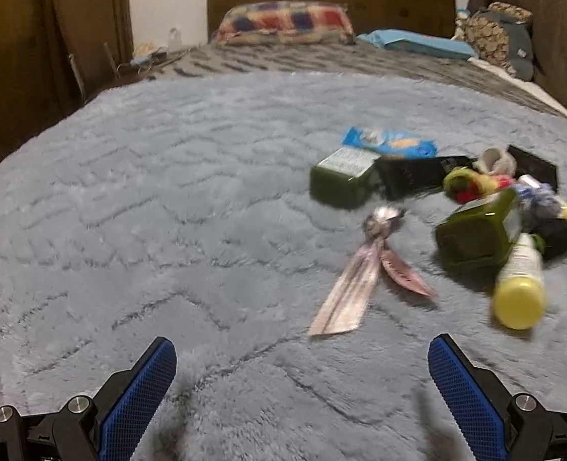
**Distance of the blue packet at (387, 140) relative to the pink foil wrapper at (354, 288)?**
Around 191 millimeters, point to point.

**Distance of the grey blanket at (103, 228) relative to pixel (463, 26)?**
Around 2052 millimeters, point to point.

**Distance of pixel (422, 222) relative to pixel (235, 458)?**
Around 194 millimeters, point to point.

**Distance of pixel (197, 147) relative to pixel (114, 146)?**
Around 130 millimeters, point to point.

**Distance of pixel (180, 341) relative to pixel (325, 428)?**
Around 80 millimeters, point to point.

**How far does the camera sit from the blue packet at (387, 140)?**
Close to 293 millimeters.

